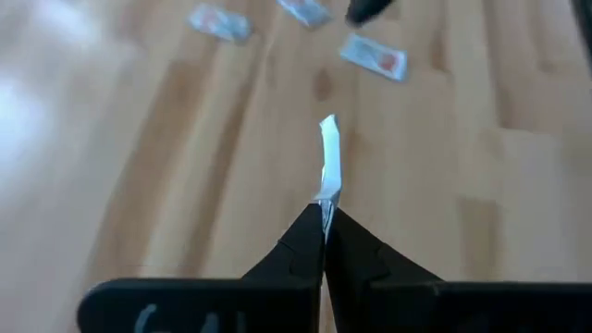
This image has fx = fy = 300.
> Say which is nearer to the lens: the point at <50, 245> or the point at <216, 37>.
The point at <50, 245>.
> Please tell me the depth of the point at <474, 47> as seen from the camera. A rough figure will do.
310 millimeters.
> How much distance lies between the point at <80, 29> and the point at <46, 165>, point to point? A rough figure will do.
164 millimeters.
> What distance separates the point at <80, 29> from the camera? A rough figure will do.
319 millimeters.
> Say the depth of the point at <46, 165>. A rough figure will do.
250 millimeters.
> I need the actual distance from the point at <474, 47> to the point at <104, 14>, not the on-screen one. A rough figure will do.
404 millimeters.
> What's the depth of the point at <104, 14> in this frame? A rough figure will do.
329 millimeters.
